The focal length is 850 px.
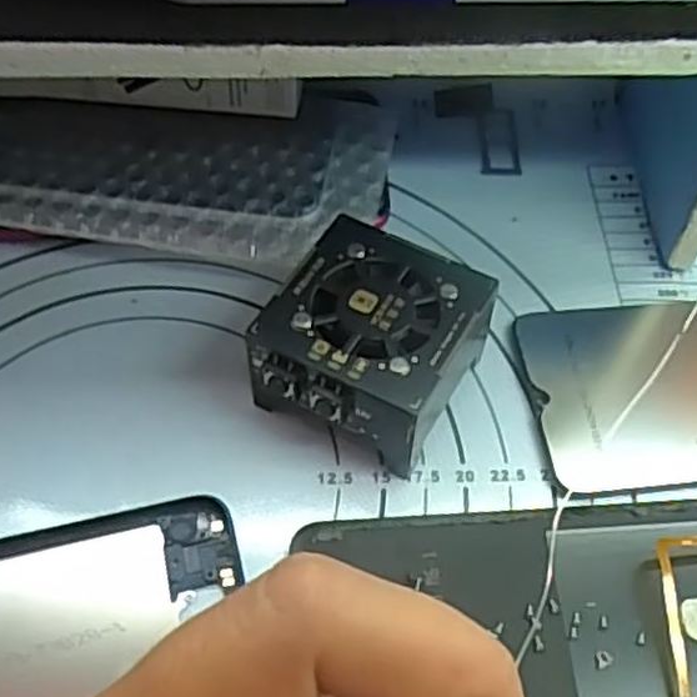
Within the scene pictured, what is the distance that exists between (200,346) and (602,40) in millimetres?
153

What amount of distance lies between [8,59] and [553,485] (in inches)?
7.71

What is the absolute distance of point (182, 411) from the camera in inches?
10.71

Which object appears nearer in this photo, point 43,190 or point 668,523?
point 668,523

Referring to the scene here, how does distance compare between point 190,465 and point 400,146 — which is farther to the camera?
point 400,146

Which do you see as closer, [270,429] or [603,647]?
[603,647]

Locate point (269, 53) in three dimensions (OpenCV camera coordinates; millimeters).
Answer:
(-21, -79, 237)

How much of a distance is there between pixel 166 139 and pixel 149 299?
6.1cm

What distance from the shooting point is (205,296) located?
0.977ft

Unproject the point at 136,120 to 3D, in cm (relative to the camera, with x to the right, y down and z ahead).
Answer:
(-7.7, -8.3, 32.1)

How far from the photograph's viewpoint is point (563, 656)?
22.6 cm

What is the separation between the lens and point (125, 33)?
9.34 inches

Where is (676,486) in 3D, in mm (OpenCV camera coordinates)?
(101, 43, 257)

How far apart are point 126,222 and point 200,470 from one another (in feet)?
0.300

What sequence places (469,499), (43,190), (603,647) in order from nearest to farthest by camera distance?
(603,647) → (469,499) → (43,190)

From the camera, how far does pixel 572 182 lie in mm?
338

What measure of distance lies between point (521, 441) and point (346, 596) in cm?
16.0

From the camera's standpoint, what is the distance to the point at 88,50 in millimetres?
236

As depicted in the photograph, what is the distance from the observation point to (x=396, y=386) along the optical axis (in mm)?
235

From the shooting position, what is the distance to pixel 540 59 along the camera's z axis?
0.239m

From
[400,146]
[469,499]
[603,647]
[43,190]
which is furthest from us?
[400,146]

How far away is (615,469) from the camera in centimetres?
25.9
